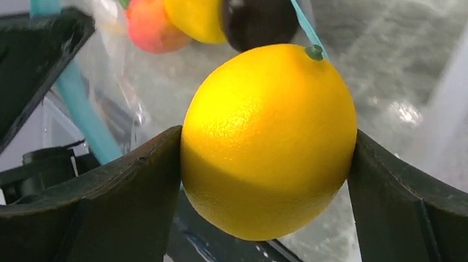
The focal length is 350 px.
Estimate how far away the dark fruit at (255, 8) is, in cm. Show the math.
Real span ≈ 5.1 cm
Opposite edges: (220, 16), (291, 2)
Span in the image = √((291 - 220)² + (16 - 2)²) = 72 px
Depth = focal length · real span / span in the image = 350 · 5.1 / 72 = 24.8 cm
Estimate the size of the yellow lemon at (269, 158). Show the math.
Real span ≈ 7.0 cm
Opposite edges: (269, 45), (269, 239)
Span in the image = 239 - 45 = 194 px
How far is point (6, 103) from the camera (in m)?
0.16
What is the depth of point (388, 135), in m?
0.27
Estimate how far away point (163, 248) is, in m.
0.12
